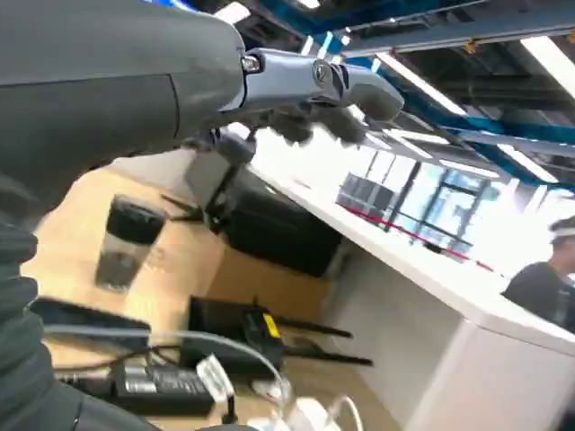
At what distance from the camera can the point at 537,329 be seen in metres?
0.354

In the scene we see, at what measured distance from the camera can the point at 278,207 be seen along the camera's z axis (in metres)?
0.669

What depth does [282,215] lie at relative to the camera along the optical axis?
26.41 inches

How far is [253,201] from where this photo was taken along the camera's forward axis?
66.8cm

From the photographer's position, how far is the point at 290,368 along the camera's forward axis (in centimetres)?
56.4

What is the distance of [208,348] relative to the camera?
1.517 feet
